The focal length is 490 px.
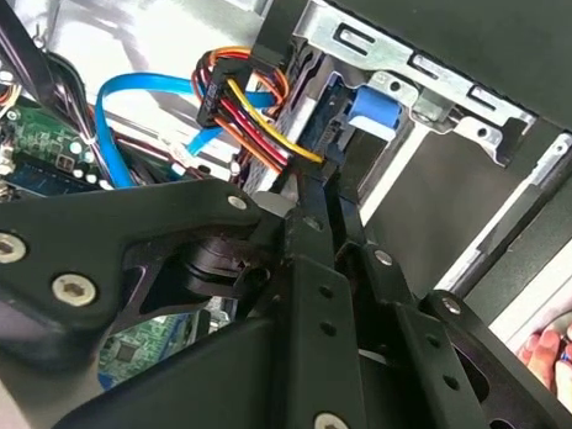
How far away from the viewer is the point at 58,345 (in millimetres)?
65

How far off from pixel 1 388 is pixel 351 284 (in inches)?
3.21

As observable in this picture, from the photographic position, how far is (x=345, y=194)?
0.499ft

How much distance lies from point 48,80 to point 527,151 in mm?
191

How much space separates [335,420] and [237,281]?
5.5 cm

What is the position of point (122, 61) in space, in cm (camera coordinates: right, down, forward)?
(-10.4, -9.8, 31.3)

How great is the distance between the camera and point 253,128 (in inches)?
6.61

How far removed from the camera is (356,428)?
6.6 cm

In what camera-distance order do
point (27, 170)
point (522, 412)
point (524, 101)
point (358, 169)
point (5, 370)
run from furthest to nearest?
point (27, 170) → point (358, 169) → point (524, 101) → point (522, 412) → point (5, 370)

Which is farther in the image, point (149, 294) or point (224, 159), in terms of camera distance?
point (224, 159)

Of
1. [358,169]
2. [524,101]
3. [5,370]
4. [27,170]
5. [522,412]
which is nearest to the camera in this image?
[5,370]

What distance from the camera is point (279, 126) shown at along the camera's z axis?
0.217 metres

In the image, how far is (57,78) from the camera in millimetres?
237

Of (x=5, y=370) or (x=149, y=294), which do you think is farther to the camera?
(x=149, y=294)

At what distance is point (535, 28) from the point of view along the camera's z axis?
0.455 ft

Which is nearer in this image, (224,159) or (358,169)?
(358,169)

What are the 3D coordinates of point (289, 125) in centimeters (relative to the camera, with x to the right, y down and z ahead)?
(0.1, -3.5, 19.3)

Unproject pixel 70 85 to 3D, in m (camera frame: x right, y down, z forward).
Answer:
(-0.108, -0.065, 0.245)

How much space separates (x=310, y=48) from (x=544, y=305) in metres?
0.326

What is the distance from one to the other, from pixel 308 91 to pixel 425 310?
9.8 cm

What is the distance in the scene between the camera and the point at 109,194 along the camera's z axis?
9.2cm

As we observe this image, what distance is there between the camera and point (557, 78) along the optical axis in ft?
0.478

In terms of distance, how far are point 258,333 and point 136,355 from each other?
1.246ft
